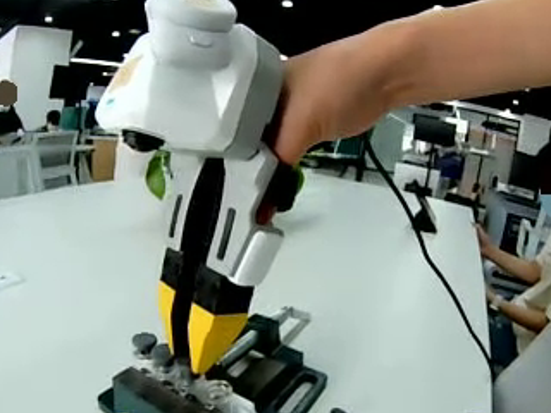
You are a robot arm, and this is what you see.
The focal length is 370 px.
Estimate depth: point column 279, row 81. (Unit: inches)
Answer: 6.9
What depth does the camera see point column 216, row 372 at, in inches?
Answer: 9.5
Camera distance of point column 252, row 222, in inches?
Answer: 7.0
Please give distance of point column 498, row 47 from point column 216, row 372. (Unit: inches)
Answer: 10.9
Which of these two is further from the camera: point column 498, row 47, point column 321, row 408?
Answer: point column 321, row 408
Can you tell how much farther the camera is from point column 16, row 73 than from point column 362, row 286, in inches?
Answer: 156.7
